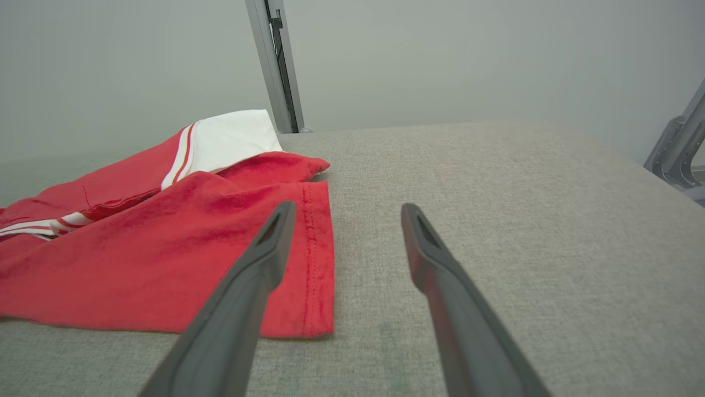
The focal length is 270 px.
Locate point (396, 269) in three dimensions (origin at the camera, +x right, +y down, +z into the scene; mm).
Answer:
(29, 48, 174)

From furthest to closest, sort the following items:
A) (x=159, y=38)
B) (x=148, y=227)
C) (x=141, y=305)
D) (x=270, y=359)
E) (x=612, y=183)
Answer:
(x=159, y=38)
(x=612, y=183)
(x=148, y=227)
(x=141, y=305)
(x=270, y=359)

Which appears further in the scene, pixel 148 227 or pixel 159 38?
pixel 159 38

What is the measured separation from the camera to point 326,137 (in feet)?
1.162

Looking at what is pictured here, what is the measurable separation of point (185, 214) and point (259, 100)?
512 mm

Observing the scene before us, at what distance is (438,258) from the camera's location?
80mm

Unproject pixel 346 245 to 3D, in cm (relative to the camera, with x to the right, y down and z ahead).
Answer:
(-0.4, 3.6, 19.2)

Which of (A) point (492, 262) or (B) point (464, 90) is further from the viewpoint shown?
(B) point (464, 90)

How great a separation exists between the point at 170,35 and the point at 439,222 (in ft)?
2.189

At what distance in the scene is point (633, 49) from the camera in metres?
0.557

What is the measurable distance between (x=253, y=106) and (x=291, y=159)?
18.87 inches

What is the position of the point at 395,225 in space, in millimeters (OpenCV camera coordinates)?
(34, 23, 207)

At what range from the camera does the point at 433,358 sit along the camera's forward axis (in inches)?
5.26

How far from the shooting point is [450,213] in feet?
0.702

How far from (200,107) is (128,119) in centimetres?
19.6

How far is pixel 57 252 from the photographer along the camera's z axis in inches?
7.19

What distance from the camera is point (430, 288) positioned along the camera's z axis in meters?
0.078

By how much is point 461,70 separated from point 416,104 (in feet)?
0.389

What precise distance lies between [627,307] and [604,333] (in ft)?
0.085

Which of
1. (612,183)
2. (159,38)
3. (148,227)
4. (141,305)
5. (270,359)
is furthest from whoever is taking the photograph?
(159,38)

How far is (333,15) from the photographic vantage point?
54.1 centimetres

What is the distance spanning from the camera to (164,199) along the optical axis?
197mm

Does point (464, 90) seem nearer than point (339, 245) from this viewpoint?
No
